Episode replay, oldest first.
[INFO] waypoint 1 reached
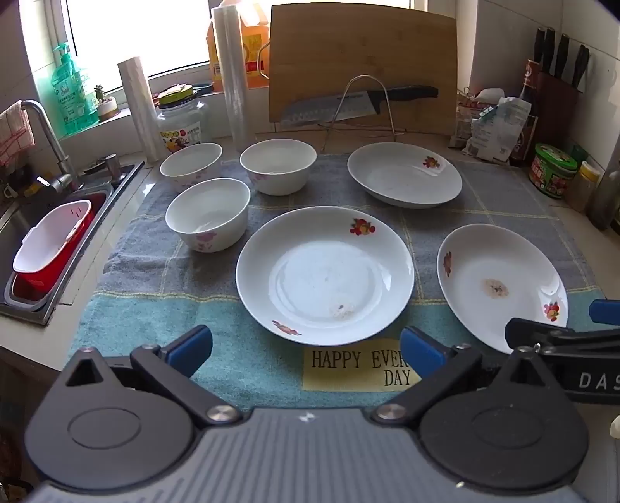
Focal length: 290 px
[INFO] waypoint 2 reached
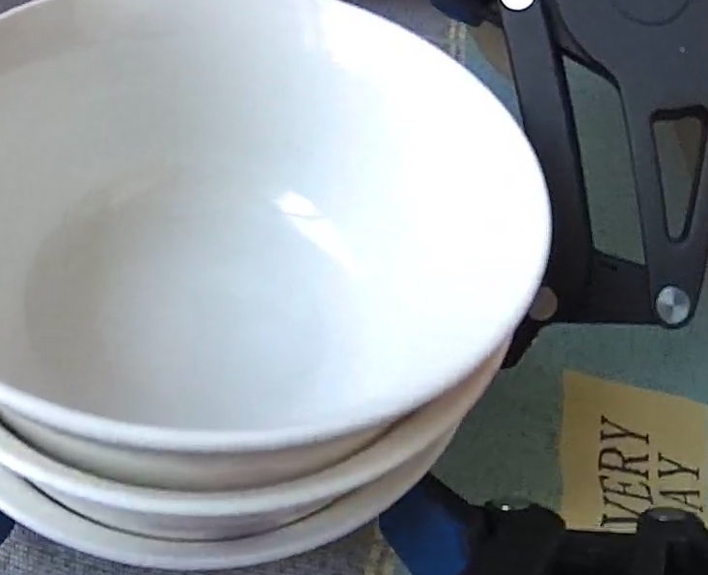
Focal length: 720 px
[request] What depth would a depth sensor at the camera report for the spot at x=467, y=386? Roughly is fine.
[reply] 94mm
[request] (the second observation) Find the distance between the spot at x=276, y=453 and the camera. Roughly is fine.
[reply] 78mm
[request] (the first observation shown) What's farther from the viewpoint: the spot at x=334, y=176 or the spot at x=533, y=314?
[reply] The spot at x=334, y=176
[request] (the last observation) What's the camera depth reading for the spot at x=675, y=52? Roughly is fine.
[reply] 123mm
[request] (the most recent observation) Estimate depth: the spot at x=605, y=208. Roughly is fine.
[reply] 246mm
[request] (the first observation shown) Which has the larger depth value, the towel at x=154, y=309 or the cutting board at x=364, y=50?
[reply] The cutting board
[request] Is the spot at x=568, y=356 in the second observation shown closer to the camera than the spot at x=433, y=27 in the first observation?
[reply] Yep
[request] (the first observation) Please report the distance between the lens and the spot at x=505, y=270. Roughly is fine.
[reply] 300mm
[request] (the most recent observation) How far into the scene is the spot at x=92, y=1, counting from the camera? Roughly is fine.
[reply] 125mm
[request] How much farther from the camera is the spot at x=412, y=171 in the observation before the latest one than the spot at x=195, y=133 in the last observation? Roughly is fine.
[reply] 303mm
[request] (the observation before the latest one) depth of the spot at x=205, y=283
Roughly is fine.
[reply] 315mm
